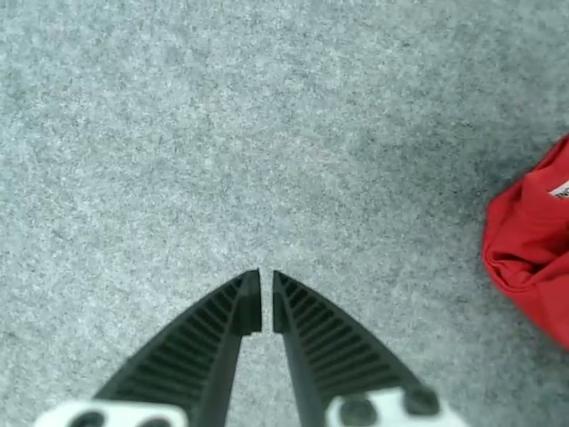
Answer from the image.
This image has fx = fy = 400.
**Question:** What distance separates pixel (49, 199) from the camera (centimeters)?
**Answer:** 27.1

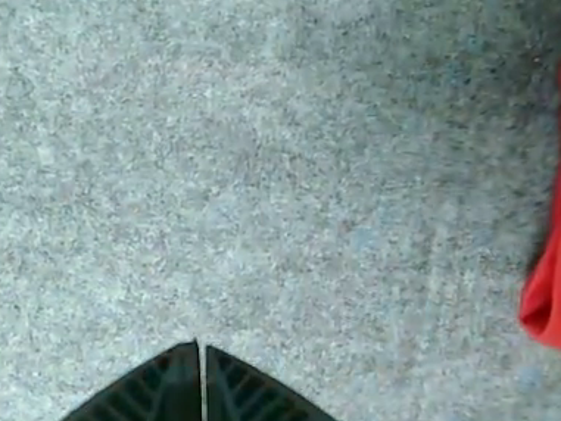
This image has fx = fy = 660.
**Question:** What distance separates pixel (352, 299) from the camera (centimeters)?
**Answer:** 23.6

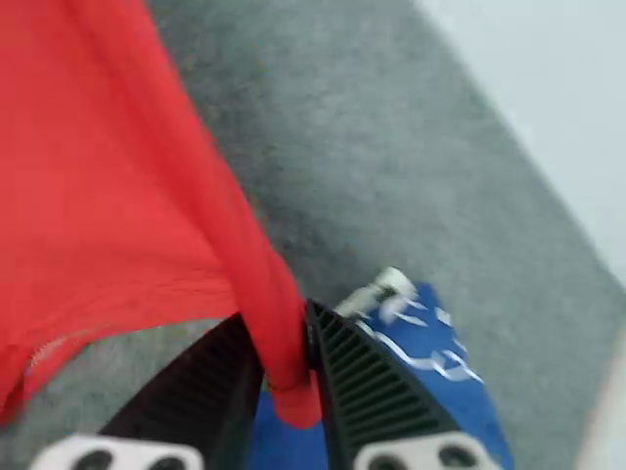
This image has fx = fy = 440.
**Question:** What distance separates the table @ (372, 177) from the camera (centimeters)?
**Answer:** 37.9

